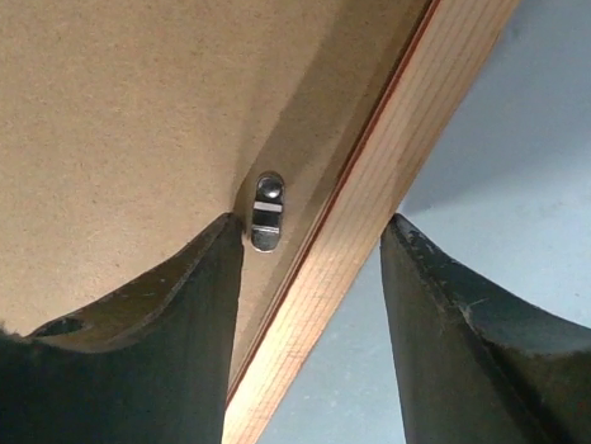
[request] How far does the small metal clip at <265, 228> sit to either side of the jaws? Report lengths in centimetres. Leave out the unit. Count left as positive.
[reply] +1.2
